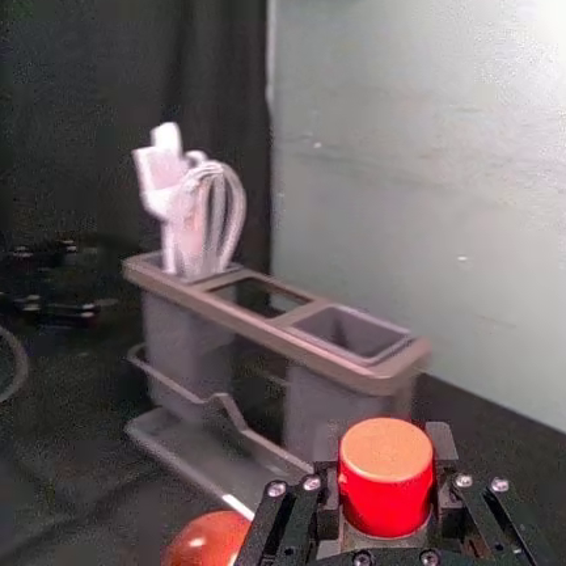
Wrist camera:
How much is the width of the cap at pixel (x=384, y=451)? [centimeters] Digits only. 2.4
